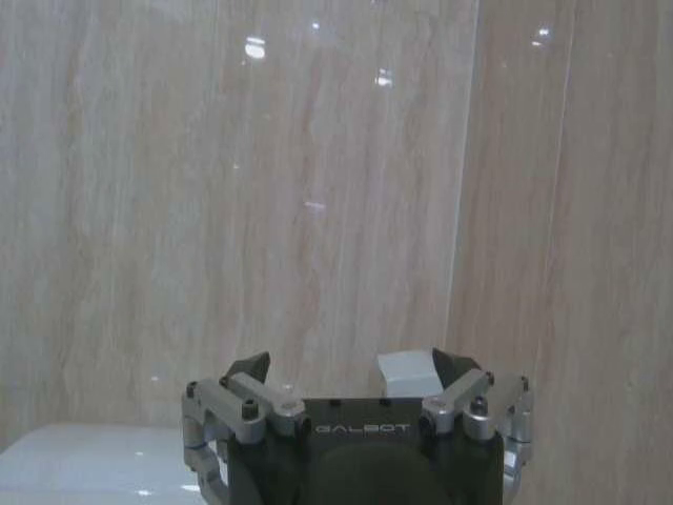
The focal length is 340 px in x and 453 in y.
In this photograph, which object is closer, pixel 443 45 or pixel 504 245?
pixel 504 245

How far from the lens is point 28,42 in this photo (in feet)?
1.872

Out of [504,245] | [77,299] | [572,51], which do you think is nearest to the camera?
[572,51]

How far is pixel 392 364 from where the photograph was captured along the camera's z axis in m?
0.573

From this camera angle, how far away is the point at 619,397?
314mm

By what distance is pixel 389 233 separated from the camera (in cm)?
65.0

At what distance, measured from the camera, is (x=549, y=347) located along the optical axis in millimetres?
404

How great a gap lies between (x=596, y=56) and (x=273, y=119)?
0.473 meters

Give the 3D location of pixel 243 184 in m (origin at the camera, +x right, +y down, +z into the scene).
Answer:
(-0.175, -0.099, 0.619)

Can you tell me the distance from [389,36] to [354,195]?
23.1 cm

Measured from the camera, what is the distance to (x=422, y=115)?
0.645 metres

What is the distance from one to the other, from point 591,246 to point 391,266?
0.339m

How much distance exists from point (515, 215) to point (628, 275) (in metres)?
0.185

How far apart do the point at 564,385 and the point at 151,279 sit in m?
0.641

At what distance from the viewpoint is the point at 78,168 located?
0.588 metres

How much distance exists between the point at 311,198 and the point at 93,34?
42.8 centimetres

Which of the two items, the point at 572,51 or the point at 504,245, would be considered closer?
the point at 572,51

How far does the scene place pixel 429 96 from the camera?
645 millimetres

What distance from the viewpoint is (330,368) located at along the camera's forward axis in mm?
650

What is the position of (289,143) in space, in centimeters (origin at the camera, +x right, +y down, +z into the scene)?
(-9.1, -15.6, 62.2)

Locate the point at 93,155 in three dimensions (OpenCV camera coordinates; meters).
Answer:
(-0.431, -0.133, 0.589)

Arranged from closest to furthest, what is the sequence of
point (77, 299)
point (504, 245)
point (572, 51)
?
1. point (572, 51)
2. point (504, 245)
3. point (77, 299)

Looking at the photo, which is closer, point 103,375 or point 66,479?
point 66,479
